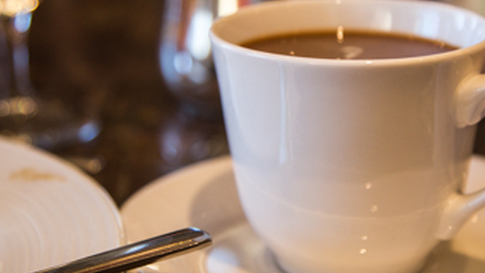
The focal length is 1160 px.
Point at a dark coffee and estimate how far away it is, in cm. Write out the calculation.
Pixel: (350, 44)
Edge pixels: (243, 44), (455, 47)
Span in pixels = √((455 - 243)² + (47 - 44)²) = 212 px
Real span ≈ 7.3 cm
Distance = focal length · real span / span in pixels = 1160 · 7.3 / 212 = 39.9 cm
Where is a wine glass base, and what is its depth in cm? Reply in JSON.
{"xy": [33, 122], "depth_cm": 52.4}
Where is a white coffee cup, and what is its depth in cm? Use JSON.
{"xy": [365, 134], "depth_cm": 35.7}
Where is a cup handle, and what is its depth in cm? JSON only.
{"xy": [475, 112], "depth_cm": 36.7}
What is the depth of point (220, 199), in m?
0.420
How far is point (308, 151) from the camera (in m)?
0.361
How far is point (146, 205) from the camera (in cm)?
39.4
